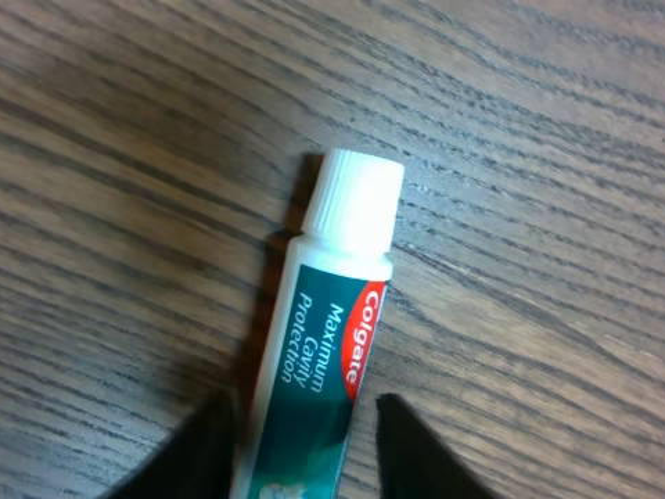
Work out how far the point at (197, 172) is from the camera's viewpoint.
A: 7.0 inches B: 3.8 inches
B
Need depth of the point at (155, 308) from the camera.
A: 2.3 inches B: 3.9 inches C: 6.4 inches D: 1.4 inches
B
Identify whichever of the point at (68, 410) and the point at (575, 430) lies farther from the camera.
A: the point at (575, 430) B: the point at (68, 410)
A
Can you estimate how far the point at (197, 172) is from the point at (575, 430)?
A: 4.5 inches B: 2.2 inches C: 1.1 inches D: 9.2 inches
A
